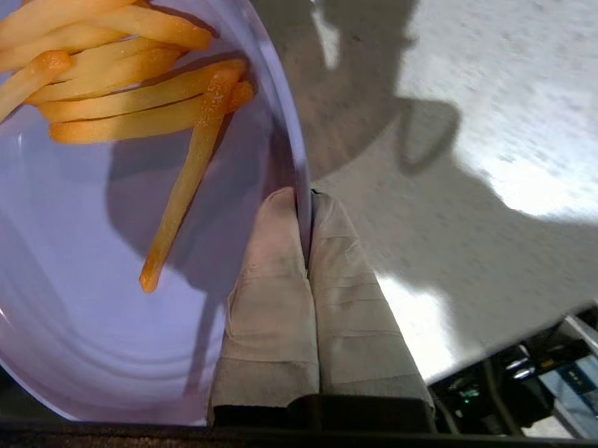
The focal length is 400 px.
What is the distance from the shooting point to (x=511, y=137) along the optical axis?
212mm

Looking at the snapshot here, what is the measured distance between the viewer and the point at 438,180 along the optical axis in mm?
226

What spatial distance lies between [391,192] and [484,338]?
3.96 inches

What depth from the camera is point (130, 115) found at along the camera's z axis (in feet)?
0.497

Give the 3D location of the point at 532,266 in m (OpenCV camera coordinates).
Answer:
(0.124, 0.023, 0.224)

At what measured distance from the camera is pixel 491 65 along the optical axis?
206 millimetres

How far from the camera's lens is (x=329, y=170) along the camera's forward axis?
0.241 metres

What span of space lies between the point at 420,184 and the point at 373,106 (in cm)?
5.1

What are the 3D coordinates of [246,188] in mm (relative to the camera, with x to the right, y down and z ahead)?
(-20, -13, 150)

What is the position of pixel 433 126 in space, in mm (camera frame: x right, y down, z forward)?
(71, -52, 220)

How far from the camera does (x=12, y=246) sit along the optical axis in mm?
188

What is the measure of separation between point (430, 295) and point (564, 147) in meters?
0.102

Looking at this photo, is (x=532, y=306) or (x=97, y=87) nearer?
(x=97, y=87)

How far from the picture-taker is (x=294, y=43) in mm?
228

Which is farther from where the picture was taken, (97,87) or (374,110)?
(374,110)

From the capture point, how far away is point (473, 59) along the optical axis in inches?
8.18

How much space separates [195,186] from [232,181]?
0.051 feet

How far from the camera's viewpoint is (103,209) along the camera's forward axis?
0.181 meters

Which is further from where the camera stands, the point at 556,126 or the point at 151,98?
the point at 556,126
